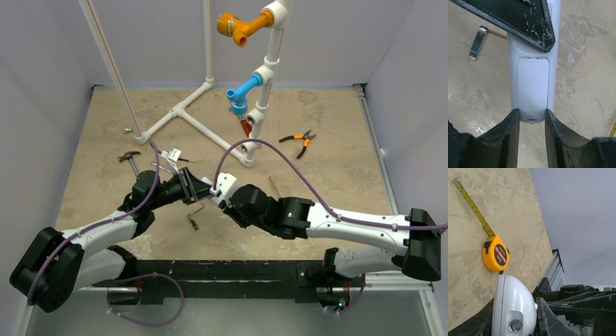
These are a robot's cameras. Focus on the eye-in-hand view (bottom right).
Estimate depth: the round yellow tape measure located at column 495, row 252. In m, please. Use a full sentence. The z-distance from the camera to the round yellow tape measure located at column 495, row 252 is 0.368 meters.
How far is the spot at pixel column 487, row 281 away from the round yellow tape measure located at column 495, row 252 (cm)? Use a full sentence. The segment joining the spot at pixel column 487, row 281 and the round yellow tape measure located at column 495, row 252 has a length of 5.2 centimeters.
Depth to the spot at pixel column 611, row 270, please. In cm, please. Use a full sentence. The spot at pixel column 611, row 270 is at a depth of 76.3 centimeters.
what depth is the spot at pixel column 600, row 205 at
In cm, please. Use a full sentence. The spot at pixel column 600, row 205 sits 69.9 centimeters from the camera.
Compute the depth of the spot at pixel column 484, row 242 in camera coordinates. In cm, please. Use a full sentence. The spot at pixel column 484, row 242 appears at a camera distance of 37.7 centimeters.
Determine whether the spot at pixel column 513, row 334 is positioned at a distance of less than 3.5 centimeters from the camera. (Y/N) N
